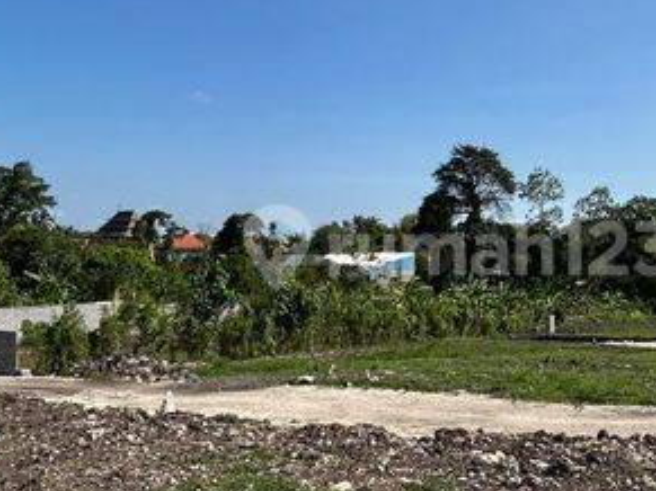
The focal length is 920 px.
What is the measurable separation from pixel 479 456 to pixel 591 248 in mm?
45572

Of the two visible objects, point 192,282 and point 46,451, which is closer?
point 46,451

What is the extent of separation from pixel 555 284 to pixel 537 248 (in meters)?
6.01

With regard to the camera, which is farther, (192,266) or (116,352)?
(192,266)

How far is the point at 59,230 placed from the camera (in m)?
58.3

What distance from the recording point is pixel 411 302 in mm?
33301

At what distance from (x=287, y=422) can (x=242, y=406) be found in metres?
2.28

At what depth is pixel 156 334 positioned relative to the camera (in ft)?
82.1

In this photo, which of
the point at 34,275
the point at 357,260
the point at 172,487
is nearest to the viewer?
the point at 172,487

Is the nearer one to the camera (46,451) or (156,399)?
(46,451)

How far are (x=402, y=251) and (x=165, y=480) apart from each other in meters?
53.5

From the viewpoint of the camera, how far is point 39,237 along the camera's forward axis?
164 feet

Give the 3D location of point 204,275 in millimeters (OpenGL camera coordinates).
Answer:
(-4134, -1055, -32504)

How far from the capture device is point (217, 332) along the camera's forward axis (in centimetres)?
2647

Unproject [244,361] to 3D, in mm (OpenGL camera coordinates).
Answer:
(-2025, -2931, -23721)

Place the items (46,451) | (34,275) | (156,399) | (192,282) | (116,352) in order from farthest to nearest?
(34,275) → (192,282) → (116,352) → (156,399) → (46,451)

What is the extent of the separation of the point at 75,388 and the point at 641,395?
414 inches

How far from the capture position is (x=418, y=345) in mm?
27802

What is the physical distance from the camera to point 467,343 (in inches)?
1117

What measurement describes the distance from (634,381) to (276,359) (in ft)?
32.3

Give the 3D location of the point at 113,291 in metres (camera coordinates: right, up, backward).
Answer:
(-8.48, -1.88, -38.80)

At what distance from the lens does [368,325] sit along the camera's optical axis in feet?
97.8

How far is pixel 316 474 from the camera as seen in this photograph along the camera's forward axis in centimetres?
881
